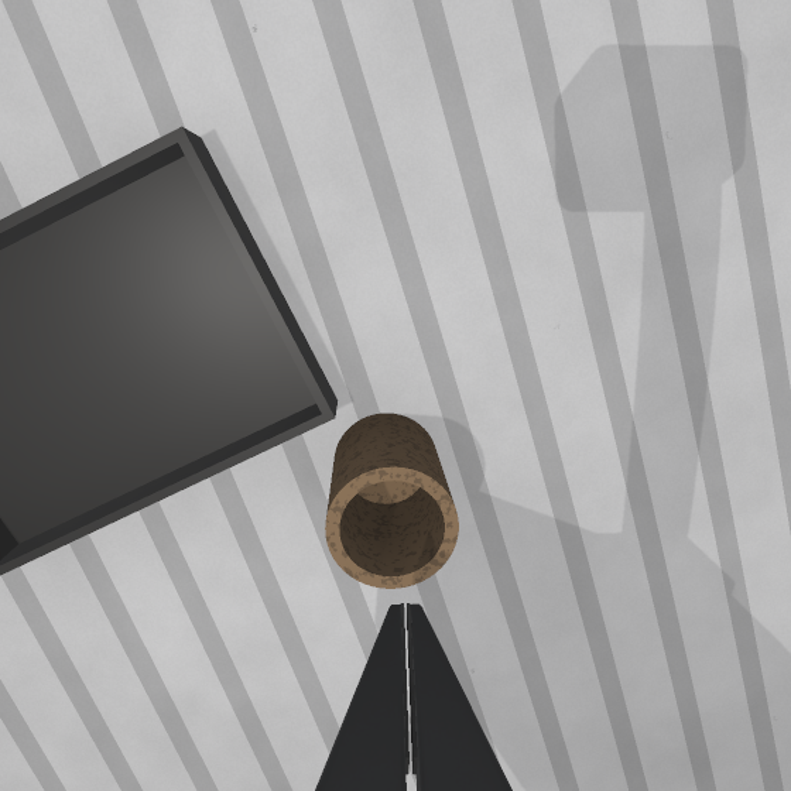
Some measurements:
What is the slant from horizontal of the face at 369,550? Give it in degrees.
90

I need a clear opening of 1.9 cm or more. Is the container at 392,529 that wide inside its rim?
yes

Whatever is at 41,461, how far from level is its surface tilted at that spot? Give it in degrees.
0

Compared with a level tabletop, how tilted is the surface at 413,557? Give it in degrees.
90

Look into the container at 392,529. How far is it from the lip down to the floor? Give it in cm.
4.6

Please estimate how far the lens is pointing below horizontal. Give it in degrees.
75

